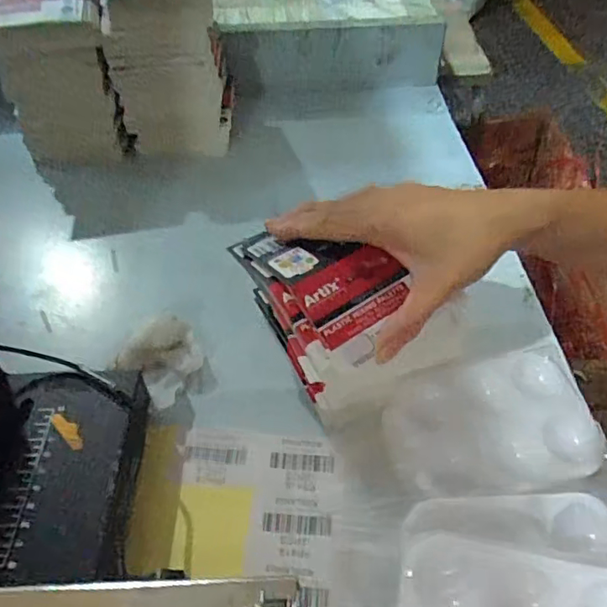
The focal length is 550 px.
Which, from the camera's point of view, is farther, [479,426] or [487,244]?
[479,426]

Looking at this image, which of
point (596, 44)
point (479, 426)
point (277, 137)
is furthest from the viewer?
point (596, 44)

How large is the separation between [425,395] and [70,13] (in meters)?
0.47

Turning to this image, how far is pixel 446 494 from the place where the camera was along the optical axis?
33.1cm

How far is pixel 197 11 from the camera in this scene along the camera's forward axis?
51.6 cm

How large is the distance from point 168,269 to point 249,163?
0.20m

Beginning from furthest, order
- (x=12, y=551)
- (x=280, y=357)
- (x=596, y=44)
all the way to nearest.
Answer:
(x=596, y=44) → (x=280, y=357) → (x=12, y=551)

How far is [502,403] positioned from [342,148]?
0.39 metres

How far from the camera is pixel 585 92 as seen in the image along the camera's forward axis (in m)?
1.59

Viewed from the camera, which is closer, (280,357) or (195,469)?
(195,469)

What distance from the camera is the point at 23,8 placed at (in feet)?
1.62

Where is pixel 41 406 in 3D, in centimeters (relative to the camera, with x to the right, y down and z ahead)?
(-16.7, 6.5, 35.6)

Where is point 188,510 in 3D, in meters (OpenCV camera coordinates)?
(-0.074, 0.133, 0.365)

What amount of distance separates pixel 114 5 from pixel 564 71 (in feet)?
4.57

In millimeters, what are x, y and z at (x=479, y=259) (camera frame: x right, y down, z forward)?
(103, -26, 316)

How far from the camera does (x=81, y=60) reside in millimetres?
525

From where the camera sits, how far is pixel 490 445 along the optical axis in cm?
35.2

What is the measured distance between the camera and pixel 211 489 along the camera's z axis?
14.59 inches

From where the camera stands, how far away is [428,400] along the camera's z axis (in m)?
0.37

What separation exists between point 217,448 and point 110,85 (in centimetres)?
38.6

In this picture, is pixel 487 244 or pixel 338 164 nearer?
pixel 487 244

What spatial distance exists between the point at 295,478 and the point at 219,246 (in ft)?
0.74

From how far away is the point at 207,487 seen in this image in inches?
14.62
